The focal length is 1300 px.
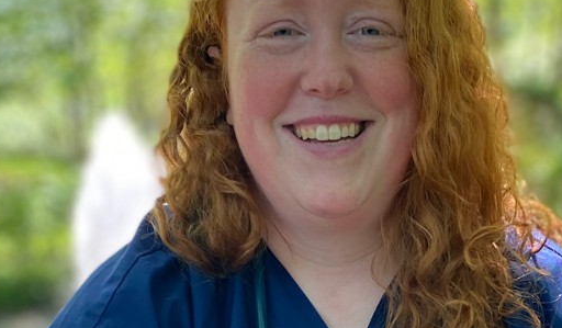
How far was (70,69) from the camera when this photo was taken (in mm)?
13734

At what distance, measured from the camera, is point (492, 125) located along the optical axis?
1.64 m

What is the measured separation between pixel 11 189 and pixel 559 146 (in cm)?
762

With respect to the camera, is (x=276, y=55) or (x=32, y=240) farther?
(x=32, y=240)

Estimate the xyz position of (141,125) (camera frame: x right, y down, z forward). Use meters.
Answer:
(-2.64, -0.72, 24.89)

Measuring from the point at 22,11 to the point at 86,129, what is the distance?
10.1 meters

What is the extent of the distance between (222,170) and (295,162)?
5.0 inches

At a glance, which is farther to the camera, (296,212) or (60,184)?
(60,184)

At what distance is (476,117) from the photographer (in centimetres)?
161

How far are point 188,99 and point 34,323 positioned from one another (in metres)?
12.3

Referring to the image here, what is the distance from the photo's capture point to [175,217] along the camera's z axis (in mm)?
1592

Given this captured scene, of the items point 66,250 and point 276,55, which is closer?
point 276,55

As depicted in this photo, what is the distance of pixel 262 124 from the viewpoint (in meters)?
1.57

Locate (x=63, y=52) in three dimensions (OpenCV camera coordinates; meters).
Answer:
(-2.25, -1.15, 13.70)

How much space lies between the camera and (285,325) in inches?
61.1

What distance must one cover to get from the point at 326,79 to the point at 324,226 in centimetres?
19

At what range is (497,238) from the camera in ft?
5.19

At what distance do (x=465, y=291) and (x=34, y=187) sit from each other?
53.0 feet

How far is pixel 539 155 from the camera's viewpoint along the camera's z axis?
17.9 metres

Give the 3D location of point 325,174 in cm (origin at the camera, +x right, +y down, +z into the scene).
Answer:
(5, 1, 155)

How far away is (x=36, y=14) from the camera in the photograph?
44.6 ft
